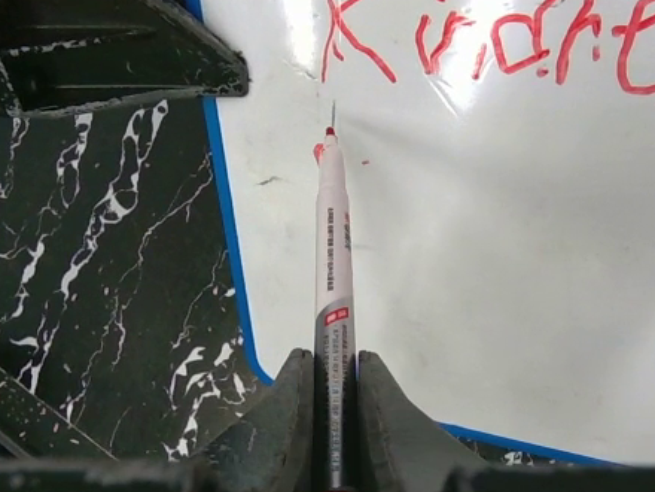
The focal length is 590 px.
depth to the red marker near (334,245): 16 cm
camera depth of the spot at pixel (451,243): 22 cm
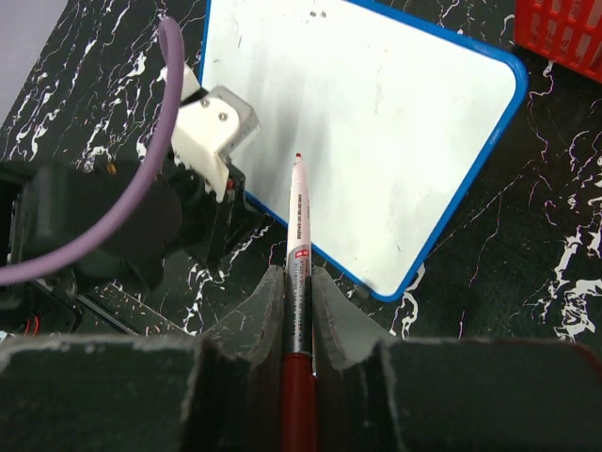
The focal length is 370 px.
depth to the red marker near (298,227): 16 cm
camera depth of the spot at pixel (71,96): 58 cm
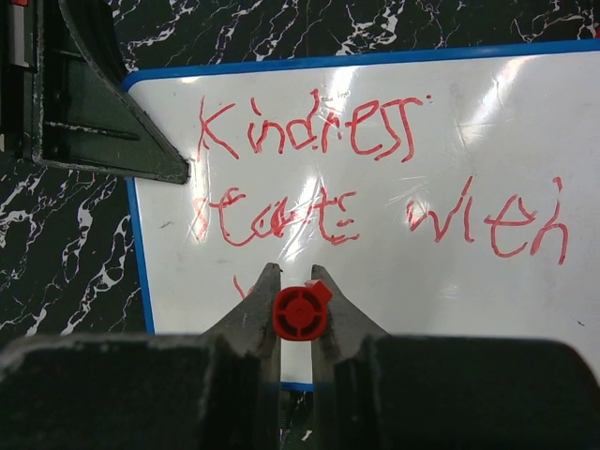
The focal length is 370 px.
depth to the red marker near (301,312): 9 cm
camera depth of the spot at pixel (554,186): 20 cm
